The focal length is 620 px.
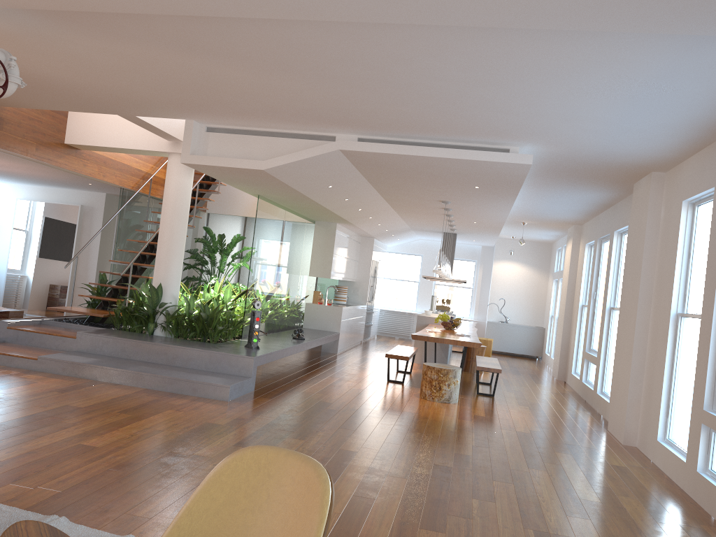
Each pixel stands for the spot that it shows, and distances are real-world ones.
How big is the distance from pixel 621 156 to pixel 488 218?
164 inches

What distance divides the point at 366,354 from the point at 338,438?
20.4 feet

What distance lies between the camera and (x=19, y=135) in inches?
275

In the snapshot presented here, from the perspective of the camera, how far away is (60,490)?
10.8ft

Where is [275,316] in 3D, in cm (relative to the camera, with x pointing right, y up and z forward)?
(-124, -72, 936)

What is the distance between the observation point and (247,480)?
1.91 metres

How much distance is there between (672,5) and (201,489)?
269 cm

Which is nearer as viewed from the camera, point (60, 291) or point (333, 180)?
point (333, 180)

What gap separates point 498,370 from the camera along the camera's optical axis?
793 centimetres

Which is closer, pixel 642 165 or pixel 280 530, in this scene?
pixel 280 530

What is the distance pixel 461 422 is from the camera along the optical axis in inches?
245

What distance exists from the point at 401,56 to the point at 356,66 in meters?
0.37

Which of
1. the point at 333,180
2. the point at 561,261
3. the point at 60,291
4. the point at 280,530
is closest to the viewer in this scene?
the point at 280,530

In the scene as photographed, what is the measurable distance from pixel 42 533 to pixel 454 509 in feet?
8.44

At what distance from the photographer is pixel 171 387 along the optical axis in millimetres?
6054

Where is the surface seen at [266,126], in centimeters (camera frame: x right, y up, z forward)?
(-90, 140, 612)

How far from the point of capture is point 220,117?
5.97 metres

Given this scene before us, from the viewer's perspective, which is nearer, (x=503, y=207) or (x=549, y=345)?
(x=503, y=207)

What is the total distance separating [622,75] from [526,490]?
2.77 meters

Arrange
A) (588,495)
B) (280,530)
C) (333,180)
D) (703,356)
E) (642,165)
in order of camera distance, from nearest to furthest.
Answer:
(280,530)
(588,495)
(703,356)
(642,165)
(333,180)

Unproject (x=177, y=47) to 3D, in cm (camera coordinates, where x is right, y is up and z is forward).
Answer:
(-121, 148, 415)

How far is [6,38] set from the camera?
438 centimetres

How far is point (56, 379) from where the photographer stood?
238 inches
